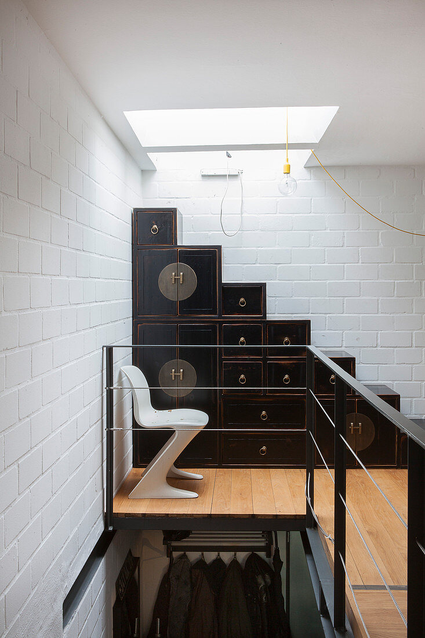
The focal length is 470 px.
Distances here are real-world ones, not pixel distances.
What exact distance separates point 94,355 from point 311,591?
7.91 feet

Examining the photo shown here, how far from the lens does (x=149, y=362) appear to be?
333cm

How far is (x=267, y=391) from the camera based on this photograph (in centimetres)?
332

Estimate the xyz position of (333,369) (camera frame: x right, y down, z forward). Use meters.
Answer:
(0.45, 0.19, 1.73)

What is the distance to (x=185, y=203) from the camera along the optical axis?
3.72 meters

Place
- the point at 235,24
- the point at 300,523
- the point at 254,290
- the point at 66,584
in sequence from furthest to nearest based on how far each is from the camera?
the point at 254,290, the point at 300,523, the point at 66,584, the point at 235,24

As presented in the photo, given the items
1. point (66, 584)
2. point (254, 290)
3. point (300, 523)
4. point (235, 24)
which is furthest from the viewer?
point (254, 290)

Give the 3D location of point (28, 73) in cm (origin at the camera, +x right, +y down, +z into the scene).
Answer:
(-67, -89, 170)

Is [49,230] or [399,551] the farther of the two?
[399,551]

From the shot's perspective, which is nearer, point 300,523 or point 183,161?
point 300,523

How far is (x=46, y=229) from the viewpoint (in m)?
1.86

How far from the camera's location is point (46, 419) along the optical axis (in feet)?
6.14

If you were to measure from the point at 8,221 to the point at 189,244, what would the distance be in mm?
2261

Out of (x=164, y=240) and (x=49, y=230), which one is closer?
(x=49, y=230)

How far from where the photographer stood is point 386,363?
368 centimetres

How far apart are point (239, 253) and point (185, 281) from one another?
62cm

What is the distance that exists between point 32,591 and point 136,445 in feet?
5.50

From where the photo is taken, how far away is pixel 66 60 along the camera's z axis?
202 cm

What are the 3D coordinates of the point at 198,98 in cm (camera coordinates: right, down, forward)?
(-8, -115, 244)

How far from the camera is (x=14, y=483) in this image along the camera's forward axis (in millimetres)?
1592

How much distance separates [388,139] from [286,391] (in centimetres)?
182

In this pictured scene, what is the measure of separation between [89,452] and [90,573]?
63 centimetres

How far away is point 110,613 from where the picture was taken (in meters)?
2.80
